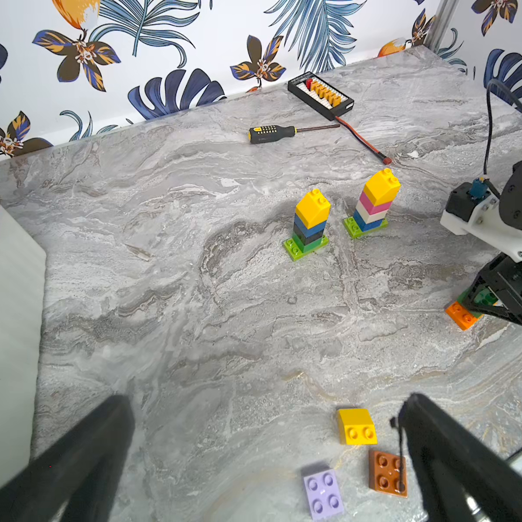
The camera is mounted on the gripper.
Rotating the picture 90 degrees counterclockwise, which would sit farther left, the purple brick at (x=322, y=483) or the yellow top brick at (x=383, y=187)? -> the yellow top brick
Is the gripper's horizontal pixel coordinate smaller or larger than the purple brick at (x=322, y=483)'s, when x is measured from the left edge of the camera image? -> smaller
